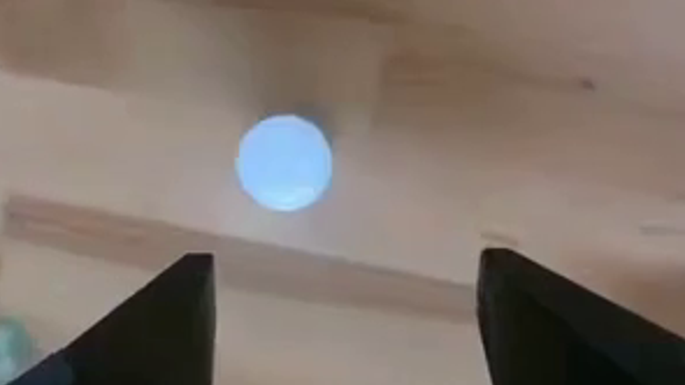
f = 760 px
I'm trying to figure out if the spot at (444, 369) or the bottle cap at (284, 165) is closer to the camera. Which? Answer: bottle cap at (284, 165)
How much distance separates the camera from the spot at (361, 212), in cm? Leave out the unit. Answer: 27.1
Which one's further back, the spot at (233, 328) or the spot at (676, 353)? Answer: spot at (233, 328)
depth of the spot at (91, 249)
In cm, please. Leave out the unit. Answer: 28.0
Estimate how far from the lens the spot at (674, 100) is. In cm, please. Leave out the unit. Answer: 25.8
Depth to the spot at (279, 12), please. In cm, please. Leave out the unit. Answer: 25.9
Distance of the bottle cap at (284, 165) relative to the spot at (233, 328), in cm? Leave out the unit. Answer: 9.8
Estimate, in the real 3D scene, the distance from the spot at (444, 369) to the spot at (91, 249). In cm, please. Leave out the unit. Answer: 13.8
